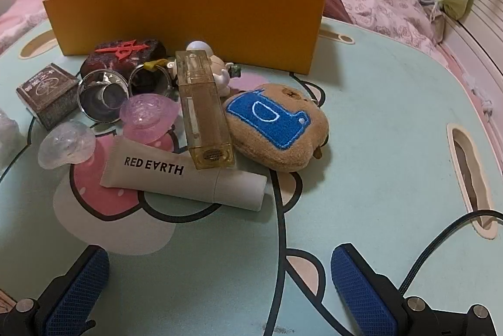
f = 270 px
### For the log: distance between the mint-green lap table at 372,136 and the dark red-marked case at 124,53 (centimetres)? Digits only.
17.7

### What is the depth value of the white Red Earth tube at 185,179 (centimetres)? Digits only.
12.0

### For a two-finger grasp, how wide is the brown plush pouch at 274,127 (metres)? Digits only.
0.052

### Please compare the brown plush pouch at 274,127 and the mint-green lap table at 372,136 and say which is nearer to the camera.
brown plush pouch

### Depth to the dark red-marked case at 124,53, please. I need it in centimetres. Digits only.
16.6

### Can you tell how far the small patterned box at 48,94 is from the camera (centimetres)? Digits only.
15.6

